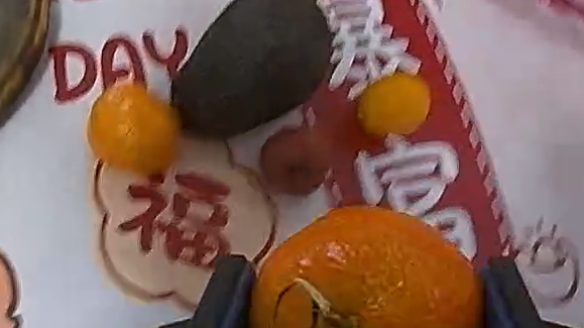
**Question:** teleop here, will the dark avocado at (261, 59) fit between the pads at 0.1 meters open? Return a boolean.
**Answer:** True

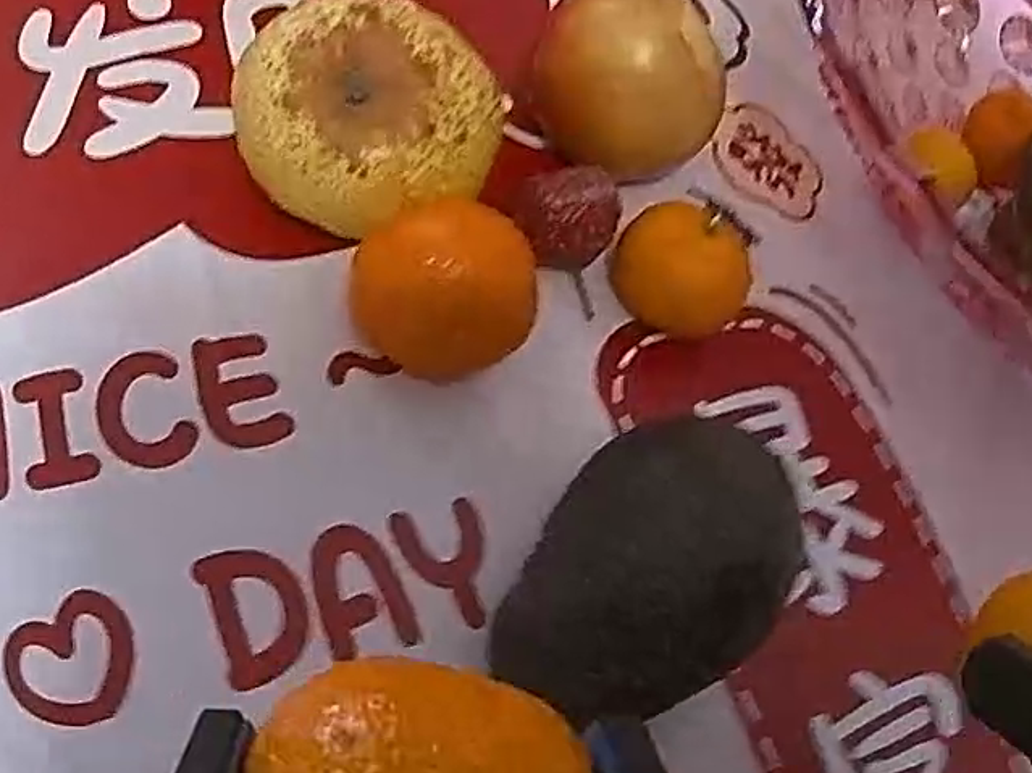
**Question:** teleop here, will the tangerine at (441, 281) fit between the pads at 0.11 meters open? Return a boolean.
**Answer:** True

